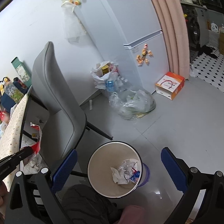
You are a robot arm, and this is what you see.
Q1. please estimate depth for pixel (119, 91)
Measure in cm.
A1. 95.2 cm

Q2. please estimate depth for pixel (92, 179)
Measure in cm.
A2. 38.7 cm

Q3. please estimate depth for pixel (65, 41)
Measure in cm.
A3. 82.4 cm

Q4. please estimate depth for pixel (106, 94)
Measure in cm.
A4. 118.5 cm

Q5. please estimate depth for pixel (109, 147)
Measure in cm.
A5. 46.2 cm

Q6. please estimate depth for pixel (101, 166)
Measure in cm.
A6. 48.2 cm

